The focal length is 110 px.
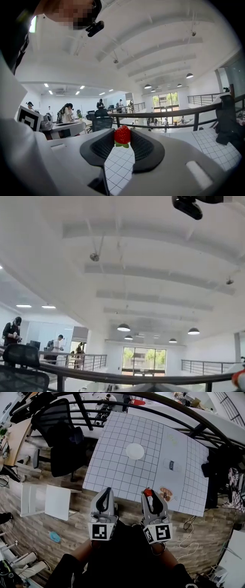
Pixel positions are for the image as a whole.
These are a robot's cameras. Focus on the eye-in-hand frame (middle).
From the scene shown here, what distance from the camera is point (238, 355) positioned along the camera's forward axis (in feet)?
7.692

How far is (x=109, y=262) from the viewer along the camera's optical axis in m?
3.614

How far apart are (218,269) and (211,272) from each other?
10.90 inches

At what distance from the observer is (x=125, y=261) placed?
3477 millimetres

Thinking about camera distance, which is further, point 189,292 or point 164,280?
point 189,292

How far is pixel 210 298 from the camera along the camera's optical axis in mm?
3900

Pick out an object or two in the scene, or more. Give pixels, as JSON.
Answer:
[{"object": "windows", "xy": [143, 359]}]

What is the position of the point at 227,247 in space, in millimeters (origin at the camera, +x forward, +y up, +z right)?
(1995, 1321, 2337)

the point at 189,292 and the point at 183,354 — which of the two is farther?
the point at 183,354

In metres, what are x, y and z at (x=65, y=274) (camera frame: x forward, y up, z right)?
(3.226, 0.600, -1.608)

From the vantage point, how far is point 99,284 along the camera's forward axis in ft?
15.230

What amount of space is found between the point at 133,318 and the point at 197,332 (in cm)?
369.7

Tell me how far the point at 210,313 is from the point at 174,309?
79.04 inches

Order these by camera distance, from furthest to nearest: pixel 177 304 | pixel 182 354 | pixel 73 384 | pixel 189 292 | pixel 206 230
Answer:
pixel 182 354 → pixel 177 304 → pixel 189 292 → pixel 73 384 → pixel 206 230

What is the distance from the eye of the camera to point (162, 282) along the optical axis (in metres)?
3.882

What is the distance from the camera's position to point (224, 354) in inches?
113.82

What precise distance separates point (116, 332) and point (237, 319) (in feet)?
21.338

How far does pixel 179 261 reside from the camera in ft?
9.830
